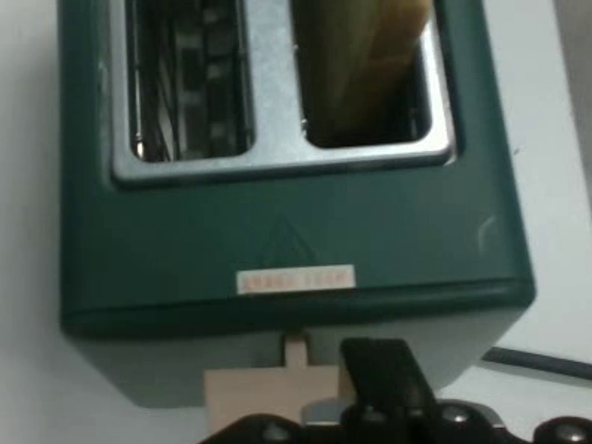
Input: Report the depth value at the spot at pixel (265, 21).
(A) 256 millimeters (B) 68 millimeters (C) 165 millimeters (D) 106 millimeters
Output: A
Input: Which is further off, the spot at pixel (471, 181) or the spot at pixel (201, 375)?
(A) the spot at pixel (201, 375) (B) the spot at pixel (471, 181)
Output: A
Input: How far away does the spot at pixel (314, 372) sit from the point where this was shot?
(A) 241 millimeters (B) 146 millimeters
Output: A
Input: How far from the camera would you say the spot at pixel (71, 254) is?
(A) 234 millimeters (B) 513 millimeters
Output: A
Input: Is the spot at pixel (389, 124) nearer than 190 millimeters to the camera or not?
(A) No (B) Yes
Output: A
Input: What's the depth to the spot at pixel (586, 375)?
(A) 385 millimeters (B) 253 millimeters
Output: A
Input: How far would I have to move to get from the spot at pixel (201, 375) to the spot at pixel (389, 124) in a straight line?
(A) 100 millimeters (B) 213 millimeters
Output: A
